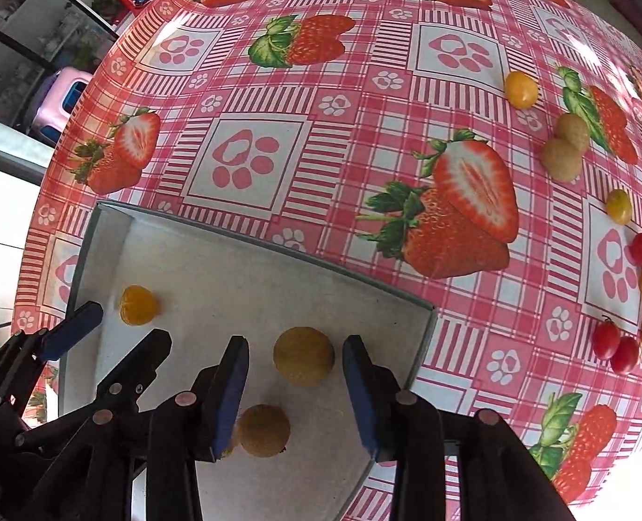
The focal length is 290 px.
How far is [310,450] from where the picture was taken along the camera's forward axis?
12.4 cm

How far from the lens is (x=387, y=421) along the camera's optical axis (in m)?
0.067

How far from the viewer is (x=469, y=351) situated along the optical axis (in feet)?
0.399

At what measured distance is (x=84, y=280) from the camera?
0.150 m

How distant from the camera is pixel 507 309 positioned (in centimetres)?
12.0

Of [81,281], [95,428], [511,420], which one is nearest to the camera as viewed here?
[95,428]

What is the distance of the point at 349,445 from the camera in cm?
12.1

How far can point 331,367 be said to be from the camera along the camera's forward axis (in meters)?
0.125

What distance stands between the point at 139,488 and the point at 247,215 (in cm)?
23.0

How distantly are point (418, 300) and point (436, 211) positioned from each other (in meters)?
0.060

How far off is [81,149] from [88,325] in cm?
15.1

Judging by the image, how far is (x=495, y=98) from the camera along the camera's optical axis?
0.456ft

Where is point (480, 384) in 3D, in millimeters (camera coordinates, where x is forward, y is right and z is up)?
(117, 80, -59)

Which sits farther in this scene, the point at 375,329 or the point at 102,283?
the point at 102,283

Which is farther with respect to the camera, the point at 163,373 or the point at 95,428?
the point at 163,373

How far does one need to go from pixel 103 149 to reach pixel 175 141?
3.08 inches

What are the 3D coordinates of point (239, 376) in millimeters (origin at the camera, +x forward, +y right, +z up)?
(95, -29, -42)
